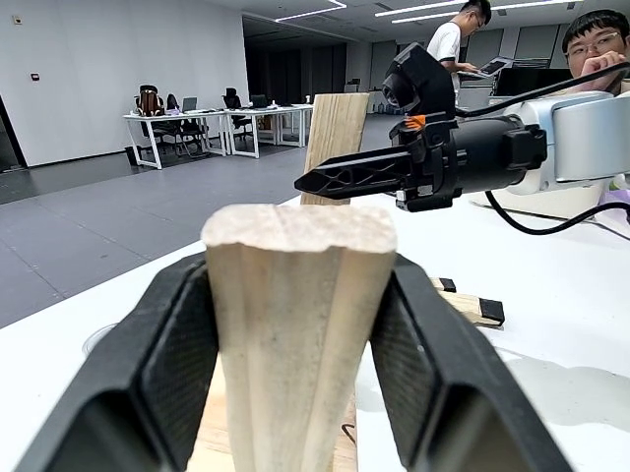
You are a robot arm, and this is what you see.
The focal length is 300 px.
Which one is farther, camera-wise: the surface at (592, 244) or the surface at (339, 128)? the surface at (592, 244)
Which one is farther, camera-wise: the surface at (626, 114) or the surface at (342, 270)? the surface at (626, 114)
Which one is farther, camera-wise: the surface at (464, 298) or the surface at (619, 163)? the surface at (464, 298)
